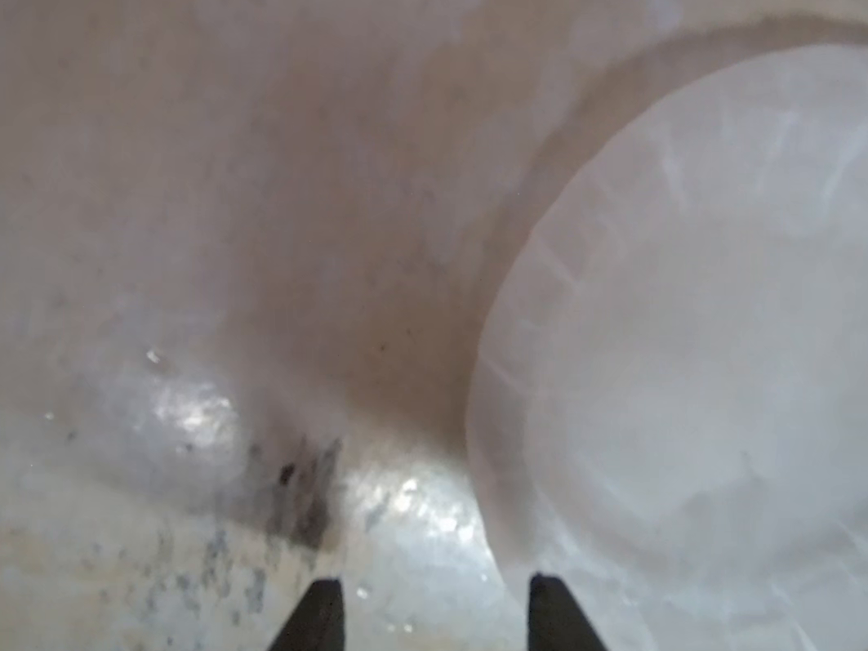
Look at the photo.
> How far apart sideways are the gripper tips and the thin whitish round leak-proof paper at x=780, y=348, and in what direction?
The side-to-side move that centers the gripper on the thin whitish round leak-proof paper at x=780, y=348 is 6.6 centimetres right.
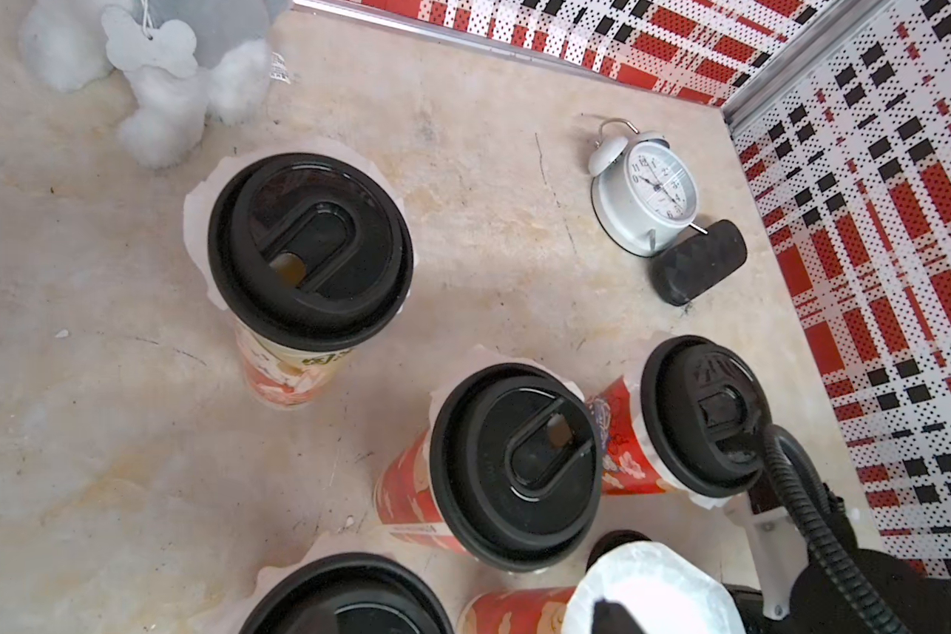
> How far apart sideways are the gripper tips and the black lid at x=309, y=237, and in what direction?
The side-to-side move that centers the gripper on the black lid at x=309, y=237 is 6.6 centimetres left.
